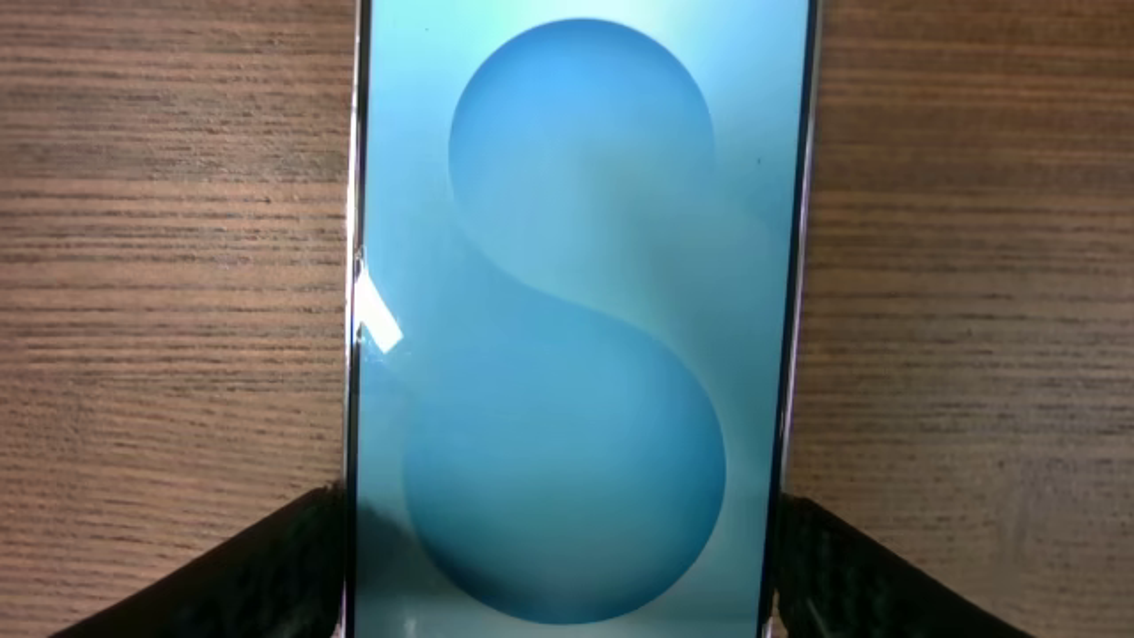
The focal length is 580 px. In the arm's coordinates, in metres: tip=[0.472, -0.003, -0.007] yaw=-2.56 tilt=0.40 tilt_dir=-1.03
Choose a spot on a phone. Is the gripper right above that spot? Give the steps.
Phone: at (576, 204)
Where the gripper would land: (562, 523)
Error right in the image ~ 0.002 m
Error up in the image ~ 0.052 m
Image right, in the arm's axes = (cos(yaw), sin(yaw)) = (cos(-2.56), sin(-2.56)) = (-0.836, -0.549)
Image up, in the arm's axes = (-sin(yaw), cos(yaw)) = (0.549, -0.836)
Move = error right * image right + error up * image up = 0.002 * (-0.836, -0.549) + 0.052 * (0.549, -0.836) = (0.027, -0.045) m
Target = tip + move = (0.472, -0.003) + (0.027, -0.045) = (0.499, -0.048) m
Distance to move = sqrt(0.027**2 + (-0.045)**2) = 0.052 m
Lined up (within 0.02 m)? 0.052 >= 0.02, so no
